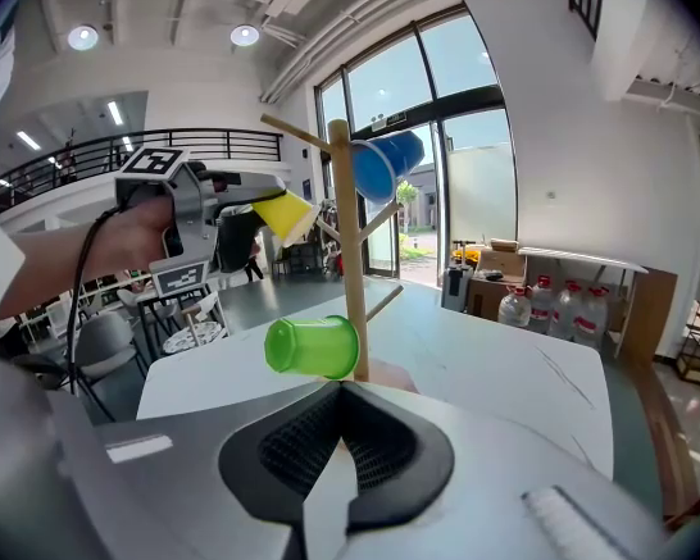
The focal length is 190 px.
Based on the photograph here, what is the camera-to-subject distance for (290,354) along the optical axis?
0.150 meters

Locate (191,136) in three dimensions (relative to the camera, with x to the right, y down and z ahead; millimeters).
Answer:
(-3405, -3169, 2904)

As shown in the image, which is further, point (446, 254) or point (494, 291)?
point (446, 254)

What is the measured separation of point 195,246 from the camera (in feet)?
0.479

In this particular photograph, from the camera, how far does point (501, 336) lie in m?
0.359

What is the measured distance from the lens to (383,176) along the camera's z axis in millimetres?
182

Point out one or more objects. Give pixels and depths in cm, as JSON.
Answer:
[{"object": "blue cup", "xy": [385, 163], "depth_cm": 16.8}, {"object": "mug tree", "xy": [346, 247], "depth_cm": 19.6}, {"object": "green cup", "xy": [310, 346], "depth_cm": 16.3}, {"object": "yellow cup", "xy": [286, 214], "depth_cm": 22.5}]

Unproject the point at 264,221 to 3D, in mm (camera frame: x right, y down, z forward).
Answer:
(-113, -79, 240)

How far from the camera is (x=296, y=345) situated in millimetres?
153

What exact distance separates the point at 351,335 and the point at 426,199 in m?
3.128

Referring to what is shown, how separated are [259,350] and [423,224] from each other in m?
3.074

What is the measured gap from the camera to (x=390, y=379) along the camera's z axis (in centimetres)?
27.9

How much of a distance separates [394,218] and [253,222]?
323.8cm

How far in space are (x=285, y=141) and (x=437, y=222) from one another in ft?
14.188

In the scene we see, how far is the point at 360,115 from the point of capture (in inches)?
120.45

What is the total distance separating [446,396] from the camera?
242mm

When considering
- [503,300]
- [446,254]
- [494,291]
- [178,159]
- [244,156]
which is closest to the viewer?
[178,159]
